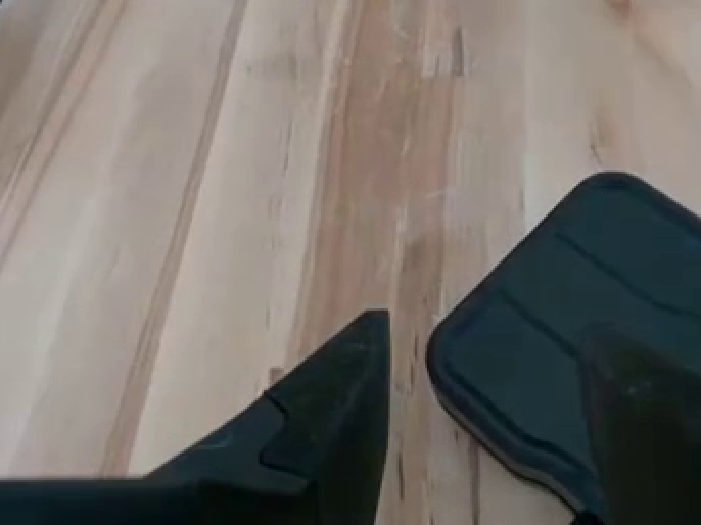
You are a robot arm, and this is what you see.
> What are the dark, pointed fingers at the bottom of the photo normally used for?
Gripping and picking up objects.
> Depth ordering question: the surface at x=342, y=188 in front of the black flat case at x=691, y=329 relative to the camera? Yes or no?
no
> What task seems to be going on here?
The gripper seems to be reaching for or handling the flat dark object on the wooden surface.
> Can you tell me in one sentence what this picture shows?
Two dark gripper fingers reach over a pale wooden surface, with one of them overlapping a flat, dark object with rounded corners.
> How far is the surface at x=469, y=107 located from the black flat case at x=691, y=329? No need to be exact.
around 129 mm
